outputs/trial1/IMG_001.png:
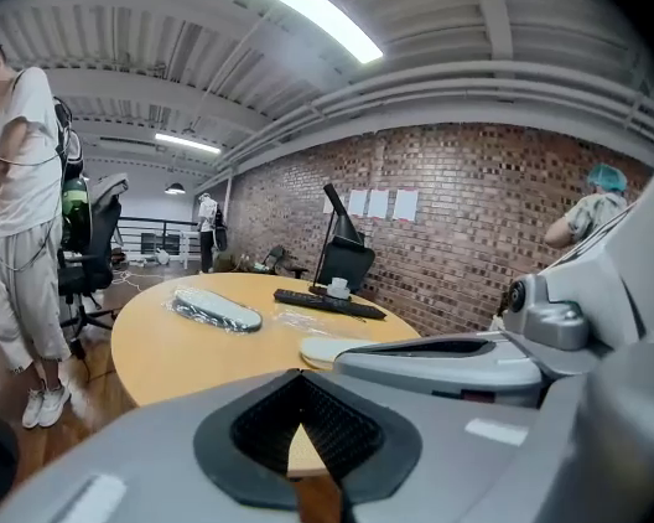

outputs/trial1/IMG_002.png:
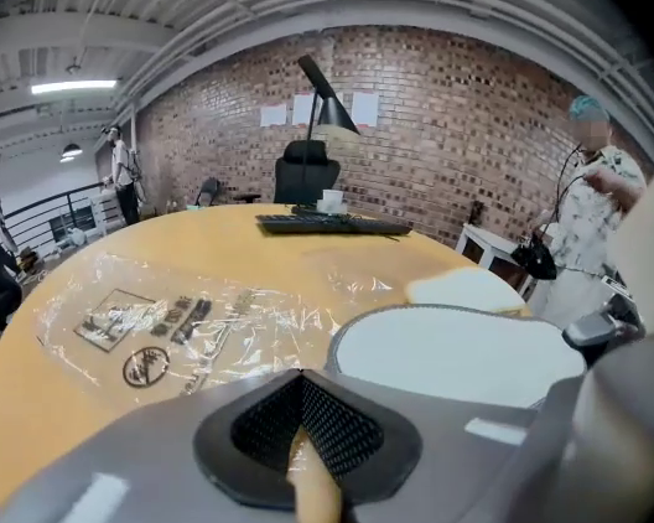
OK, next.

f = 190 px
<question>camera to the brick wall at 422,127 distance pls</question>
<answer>1.30 metres</answer>
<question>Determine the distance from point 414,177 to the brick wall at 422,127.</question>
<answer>0.42 metres</answer>
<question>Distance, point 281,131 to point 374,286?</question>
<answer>2.00 metres</answer>
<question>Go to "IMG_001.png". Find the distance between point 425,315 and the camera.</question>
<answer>1.63 metres</answer>
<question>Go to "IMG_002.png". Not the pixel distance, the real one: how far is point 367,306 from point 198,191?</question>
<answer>3.01 metres</answer>
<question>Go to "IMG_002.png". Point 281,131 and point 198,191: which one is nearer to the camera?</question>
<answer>Point 281,131</answer>
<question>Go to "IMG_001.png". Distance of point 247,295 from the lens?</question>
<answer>0.66 metres</answer>
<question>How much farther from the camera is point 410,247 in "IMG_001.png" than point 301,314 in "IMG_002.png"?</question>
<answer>1.59 metres</answer>
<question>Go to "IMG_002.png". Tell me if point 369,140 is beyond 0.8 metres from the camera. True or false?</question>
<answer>True</answer>
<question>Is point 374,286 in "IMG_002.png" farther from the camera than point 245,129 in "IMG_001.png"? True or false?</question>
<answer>False</answer>
